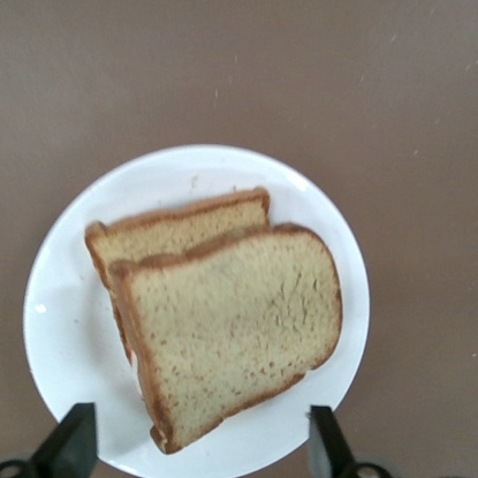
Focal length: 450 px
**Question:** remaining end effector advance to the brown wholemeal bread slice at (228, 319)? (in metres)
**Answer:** 0.099

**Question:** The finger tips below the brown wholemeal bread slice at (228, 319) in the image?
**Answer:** yes

